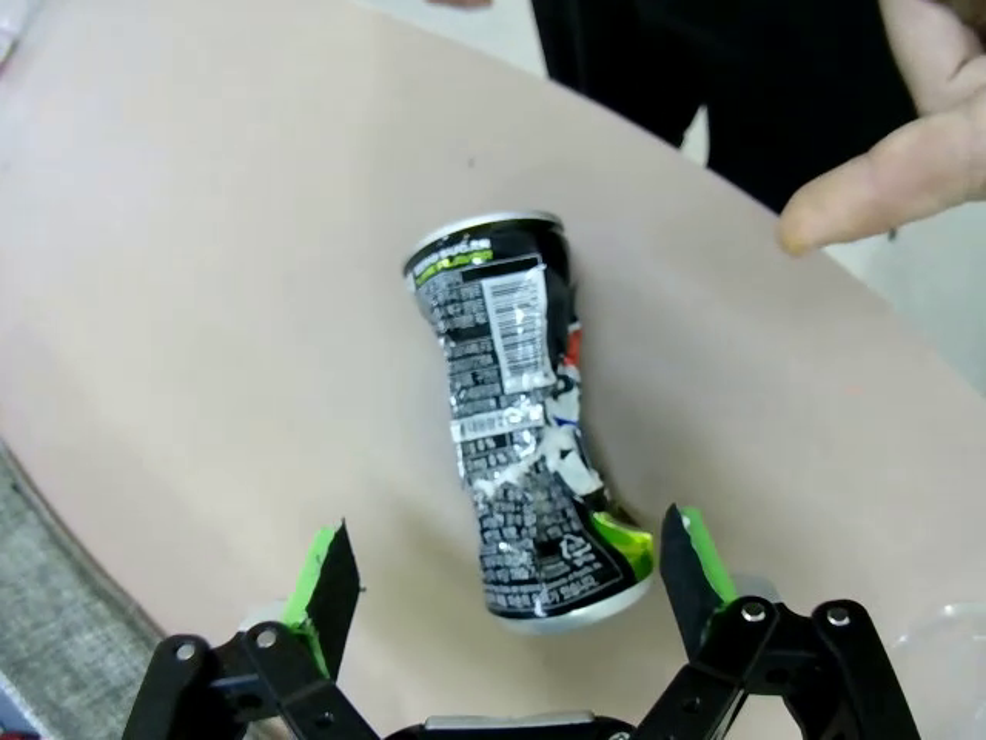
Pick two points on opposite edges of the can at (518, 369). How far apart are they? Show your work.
Real span ≈ 11.0 cm
Edges: (481, 216), (582, 624)
Span in pixels = √((582 − 481)² + (624 − 216)²) = 420 px
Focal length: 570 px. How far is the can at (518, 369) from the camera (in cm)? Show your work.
Distance = focal length × real span / span in pixels = 570 × 11.0 / 420 = 14.9 cm
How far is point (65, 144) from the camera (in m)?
0.23
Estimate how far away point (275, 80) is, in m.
0.22
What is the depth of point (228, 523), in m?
0.20
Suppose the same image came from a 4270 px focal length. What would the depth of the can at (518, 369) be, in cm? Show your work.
Distance = focal length × real span / span in pixels = 4270 × 11.0 / 420 = 111.8 cm
